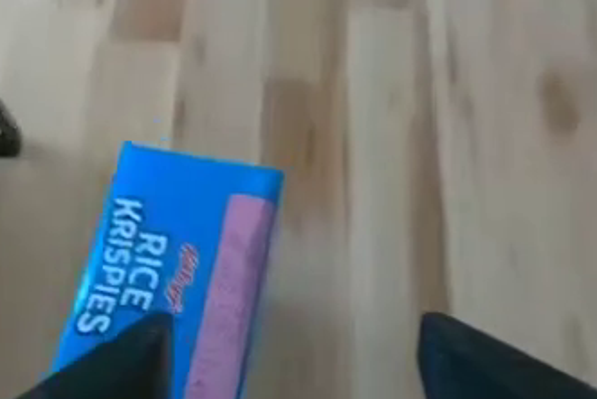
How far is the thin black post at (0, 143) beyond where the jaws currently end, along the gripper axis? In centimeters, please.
Around 18.0 centimeters
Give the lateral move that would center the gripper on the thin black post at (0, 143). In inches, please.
5.1 inches to the left
